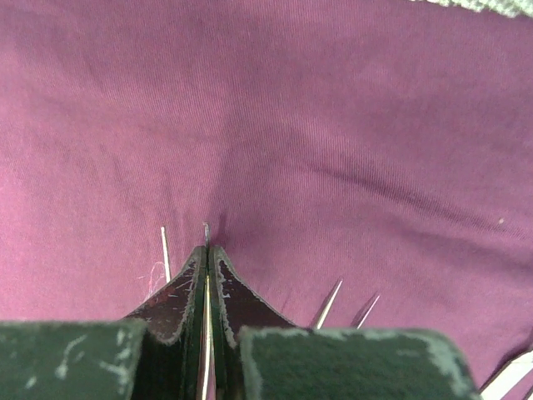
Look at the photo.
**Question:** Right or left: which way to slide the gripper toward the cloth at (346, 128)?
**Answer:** right

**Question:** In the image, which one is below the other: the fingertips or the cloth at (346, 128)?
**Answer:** the fingertips

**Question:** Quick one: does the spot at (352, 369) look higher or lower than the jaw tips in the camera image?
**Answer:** lower

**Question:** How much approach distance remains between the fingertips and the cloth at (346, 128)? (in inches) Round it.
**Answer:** 1 in

